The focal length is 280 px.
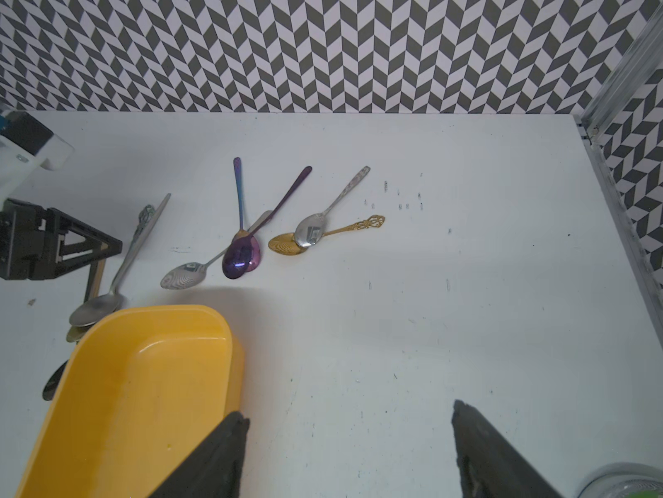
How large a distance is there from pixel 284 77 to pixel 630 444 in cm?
63.7

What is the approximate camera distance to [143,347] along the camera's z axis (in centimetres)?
33.0

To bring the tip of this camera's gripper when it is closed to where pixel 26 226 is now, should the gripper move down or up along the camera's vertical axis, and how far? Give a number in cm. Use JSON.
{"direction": "up", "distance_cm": 7.3}

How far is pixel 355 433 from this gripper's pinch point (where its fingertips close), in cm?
22.6

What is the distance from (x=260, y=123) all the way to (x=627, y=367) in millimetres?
602

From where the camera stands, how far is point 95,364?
0.969 ft

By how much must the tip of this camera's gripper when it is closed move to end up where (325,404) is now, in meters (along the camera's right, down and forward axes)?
(-0.006, 0.102, 0.201)

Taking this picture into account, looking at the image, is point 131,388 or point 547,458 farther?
point 131,388

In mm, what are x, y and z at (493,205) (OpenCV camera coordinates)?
(236, -59, 410)

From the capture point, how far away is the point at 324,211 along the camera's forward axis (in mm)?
416

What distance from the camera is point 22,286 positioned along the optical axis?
382 millimetres

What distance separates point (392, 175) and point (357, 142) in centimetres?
8.9

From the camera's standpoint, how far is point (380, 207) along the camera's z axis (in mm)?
418

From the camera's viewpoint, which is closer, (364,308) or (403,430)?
(403,430)

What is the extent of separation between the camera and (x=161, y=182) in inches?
18.35

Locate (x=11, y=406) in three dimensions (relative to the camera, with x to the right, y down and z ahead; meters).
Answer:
(-0.363, 0.166, 0.309)

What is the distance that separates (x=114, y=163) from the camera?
1.620 feet

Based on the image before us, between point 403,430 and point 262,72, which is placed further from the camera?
point 262,72

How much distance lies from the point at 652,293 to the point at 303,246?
1.583 feet

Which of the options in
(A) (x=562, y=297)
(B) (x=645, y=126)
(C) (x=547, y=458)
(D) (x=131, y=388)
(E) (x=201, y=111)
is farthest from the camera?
(E) (x=201, y=111)

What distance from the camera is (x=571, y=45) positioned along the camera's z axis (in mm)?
415

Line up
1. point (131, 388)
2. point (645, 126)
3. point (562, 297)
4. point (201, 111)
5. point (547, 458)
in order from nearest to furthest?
1. point (547, 458)
2. point (131, 388)
3. point (562, 297)
4. point (645, 126)
5. point (201, 111)

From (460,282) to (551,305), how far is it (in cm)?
10.5

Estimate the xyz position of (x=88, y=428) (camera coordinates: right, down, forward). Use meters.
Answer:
(-0.250, 0.172, 0.279)

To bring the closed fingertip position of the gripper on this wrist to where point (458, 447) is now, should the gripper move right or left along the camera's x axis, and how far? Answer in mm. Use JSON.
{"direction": "right", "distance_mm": 37}

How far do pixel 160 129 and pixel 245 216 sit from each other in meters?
0.27

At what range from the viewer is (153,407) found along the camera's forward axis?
0.30 m
